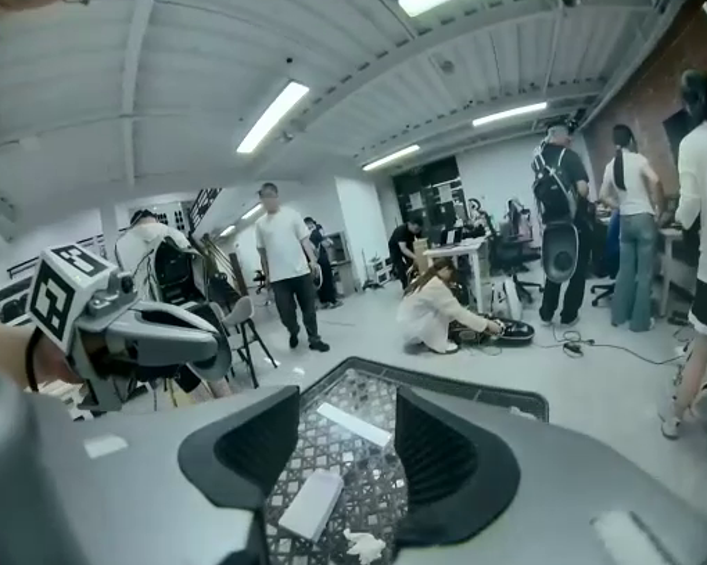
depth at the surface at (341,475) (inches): 13.0
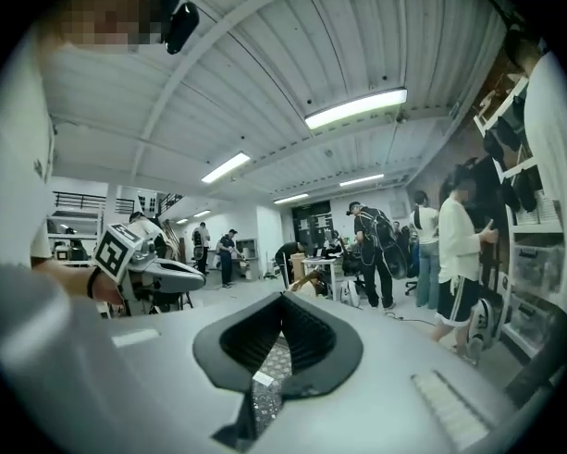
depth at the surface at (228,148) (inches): 79.2
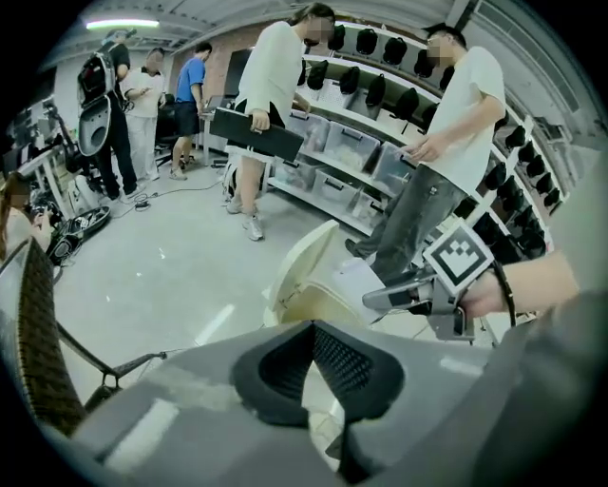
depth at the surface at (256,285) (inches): 29.4
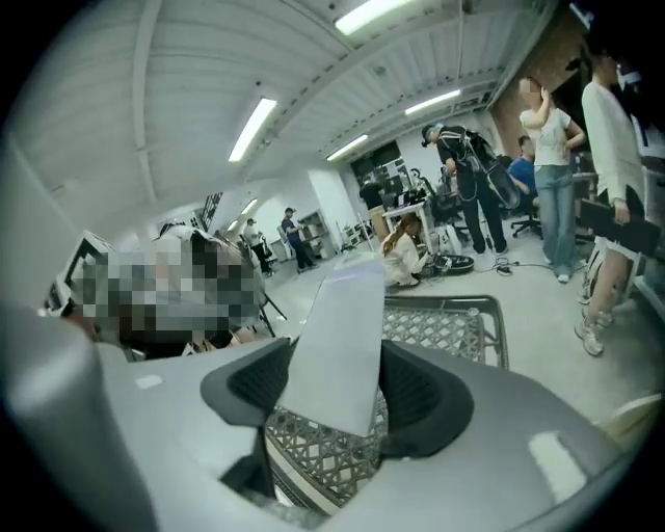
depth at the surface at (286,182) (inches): 137.6
